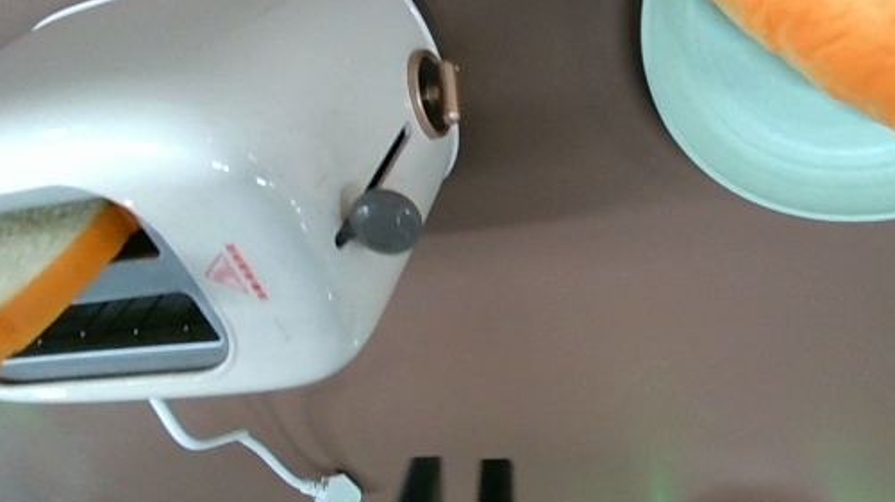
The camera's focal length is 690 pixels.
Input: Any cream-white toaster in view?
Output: Yes.
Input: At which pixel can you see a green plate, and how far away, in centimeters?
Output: x=695, y=81, 31.9 centimeters
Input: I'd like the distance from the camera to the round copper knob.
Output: About 30.5 centimeters.
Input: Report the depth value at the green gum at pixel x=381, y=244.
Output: Not in this picture.
